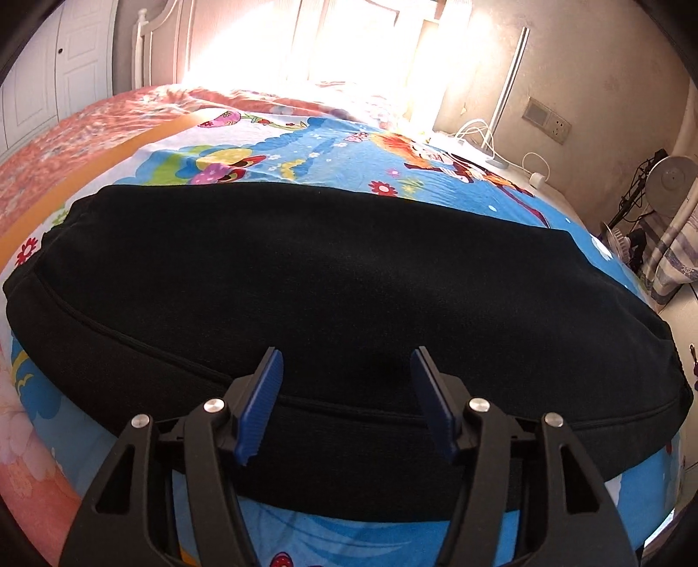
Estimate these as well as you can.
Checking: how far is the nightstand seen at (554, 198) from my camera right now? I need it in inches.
23.0
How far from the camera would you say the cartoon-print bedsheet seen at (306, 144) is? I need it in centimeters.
35.8
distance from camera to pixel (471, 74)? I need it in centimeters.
55.6
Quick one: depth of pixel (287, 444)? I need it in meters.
0.098
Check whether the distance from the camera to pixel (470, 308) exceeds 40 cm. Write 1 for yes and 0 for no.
0
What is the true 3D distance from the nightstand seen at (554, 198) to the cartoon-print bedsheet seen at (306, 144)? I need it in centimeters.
69.9
